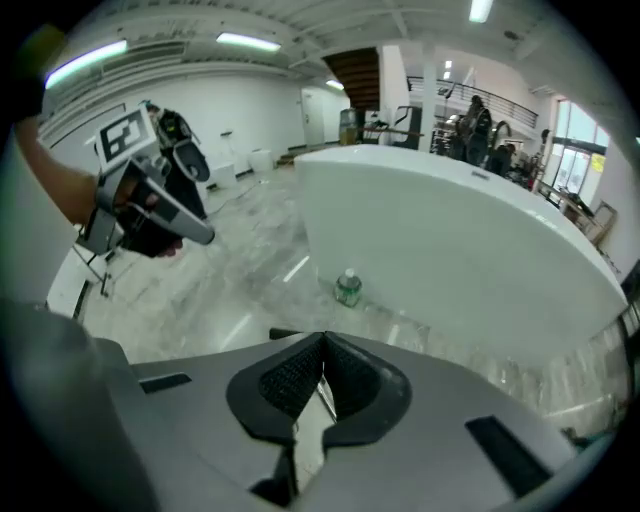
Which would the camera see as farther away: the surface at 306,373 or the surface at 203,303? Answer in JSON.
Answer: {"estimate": "surface at 203,303"}
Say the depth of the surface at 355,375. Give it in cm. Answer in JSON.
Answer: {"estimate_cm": 7.3}
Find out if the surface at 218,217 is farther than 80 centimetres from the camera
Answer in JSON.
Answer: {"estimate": true}
